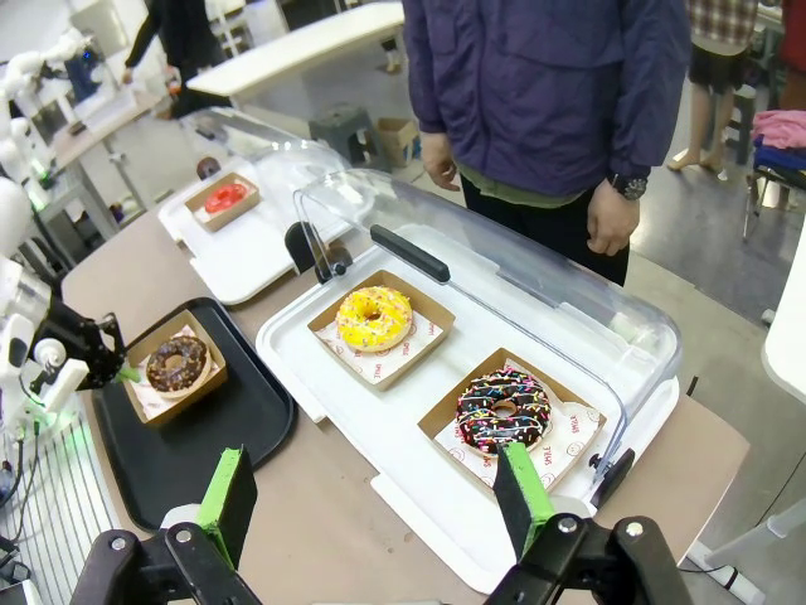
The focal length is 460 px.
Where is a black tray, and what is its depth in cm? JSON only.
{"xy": [164, 465], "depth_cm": 50.3}
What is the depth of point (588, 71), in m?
0.488
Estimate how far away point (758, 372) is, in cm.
122.9
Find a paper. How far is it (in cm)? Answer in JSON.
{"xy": [373, 366], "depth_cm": 53.1}
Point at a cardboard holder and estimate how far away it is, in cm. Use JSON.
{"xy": [423, 303], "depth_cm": 56.2}
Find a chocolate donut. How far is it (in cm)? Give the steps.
Position in the image: (510, 390)
Endpoints: (459, 428), (546, 396)
Size in the image = √((546 - 459)² + (428 - 396)²) = 93 px
Actual size ≈ 9.2 cm
Distance from the camera = focal length × actual size / size in the image = 460 × 9.2 / 93 = 45.5 cm
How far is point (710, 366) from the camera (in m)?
1.303
